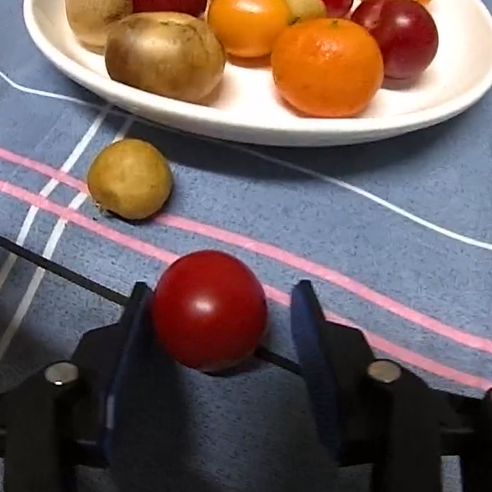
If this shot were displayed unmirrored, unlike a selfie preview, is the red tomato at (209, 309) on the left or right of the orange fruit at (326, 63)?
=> Left.
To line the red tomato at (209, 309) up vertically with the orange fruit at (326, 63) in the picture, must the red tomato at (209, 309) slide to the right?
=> Yes.
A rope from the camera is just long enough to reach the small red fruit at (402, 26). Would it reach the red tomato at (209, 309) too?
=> Yes.
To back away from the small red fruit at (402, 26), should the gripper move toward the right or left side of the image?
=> Left.
